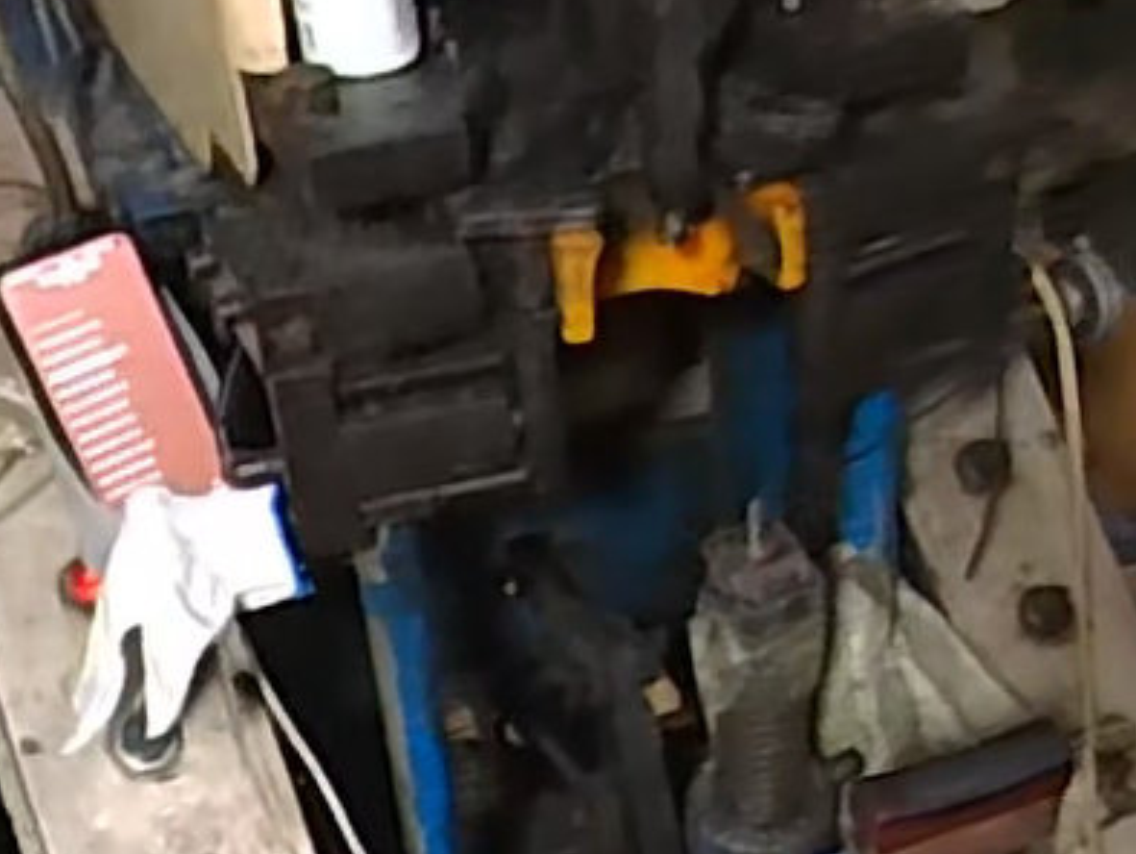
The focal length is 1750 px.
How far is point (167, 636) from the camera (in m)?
0.715
